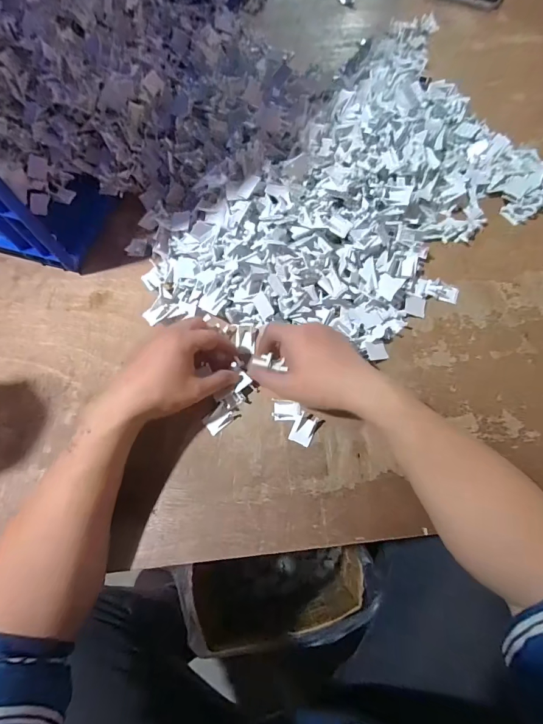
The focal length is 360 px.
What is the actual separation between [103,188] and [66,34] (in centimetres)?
23.9

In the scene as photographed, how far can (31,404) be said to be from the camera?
0.43 meters

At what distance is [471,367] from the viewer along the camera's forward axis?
42.1 centimetres

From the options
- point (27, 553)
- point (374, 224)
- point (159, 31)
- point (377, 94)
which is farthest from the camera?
point (159, 31)

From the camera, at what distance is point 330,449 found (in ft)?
1.30

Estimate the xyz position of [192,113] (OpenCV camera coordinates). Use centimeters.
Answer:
(-11.2, -35.4, 51.9)

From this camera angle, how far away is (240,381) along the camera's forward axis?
16.60 inches

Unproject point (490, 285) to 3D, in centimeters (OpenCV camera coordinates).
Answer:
(28.0, -9.8, 46.6)

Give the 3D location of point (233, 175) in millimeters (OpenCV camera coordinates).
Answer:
(-48, -234, 456)

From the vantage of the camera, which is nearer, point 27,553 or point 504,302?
point 27,553

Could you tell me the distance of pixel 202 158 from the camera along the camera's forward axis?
0.51 metres

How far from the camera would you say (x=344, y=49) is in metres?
0.66

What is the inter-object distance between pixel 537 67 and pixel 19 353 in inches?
36.43

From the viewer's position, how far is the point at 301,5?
722mm

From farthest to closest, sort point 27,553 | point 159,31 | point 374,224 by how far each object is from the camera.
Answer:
1. point 159,31
2. point 374,224
3. point 27,553

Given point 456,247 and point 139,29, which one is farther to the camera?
point 139,29

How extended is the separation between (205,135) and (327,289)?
0.29 metres

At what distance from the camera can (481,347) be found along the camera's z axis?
1.413 ft

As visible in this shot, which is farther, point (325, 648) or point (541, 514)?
point (325, 648)

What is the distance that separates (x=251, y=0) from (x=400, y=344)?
0.77 metres

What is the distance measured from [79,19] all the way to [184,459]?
0.67 metres

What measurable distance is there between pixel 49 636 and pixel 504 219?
2.247ft

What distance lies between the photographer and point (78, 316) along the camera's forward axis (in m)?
0.48
